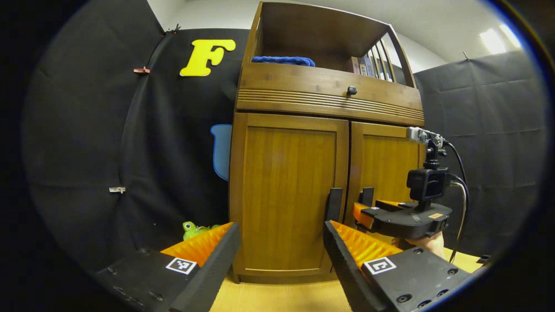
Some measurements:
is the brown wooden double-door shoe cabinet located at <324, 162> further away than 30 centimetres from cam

Yes.

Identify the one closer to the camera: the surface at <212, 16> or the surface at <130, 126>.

The surface at <130, 126>.

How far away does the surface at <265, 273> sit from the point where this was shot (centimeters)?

Approx. 41.0 centimetres.

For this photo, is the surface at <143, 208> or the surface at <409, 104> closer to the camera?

The surface at <409, 104>.

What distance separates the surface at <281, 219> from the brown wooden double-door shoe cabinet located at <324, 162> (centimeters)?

Approx. 19.0 centimetres.

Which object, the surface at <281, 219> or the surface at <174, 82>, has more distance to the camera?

The surface at <174, 82>.

